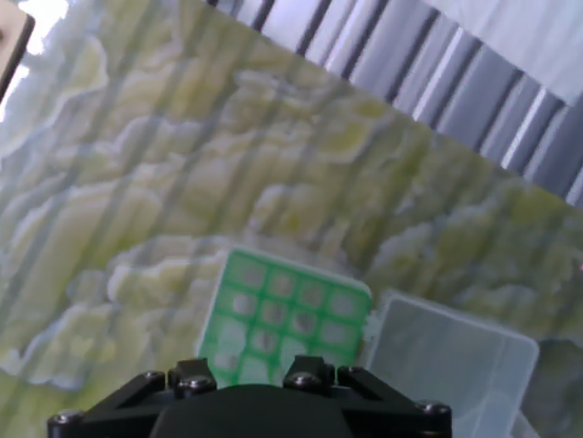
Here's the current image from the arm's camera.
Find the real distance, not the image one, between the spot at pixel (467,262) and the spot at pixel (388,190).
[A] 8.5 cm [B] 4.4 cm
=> [A]
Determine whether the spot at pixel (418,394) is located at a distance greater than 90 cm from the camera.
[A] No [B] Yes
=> [A]
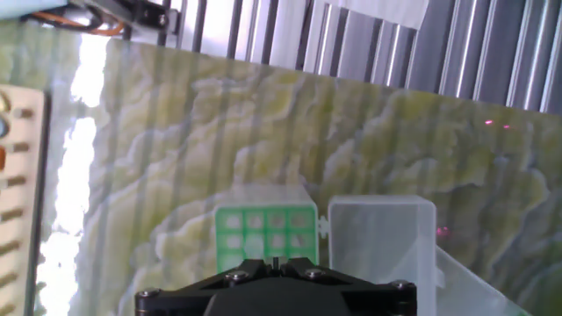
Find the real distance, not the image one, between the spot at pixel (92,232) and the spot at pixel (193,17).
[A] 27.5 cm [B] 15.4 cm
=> [A]
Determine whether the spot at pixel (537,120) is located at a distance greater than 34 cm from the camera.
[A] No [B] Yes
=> [B]
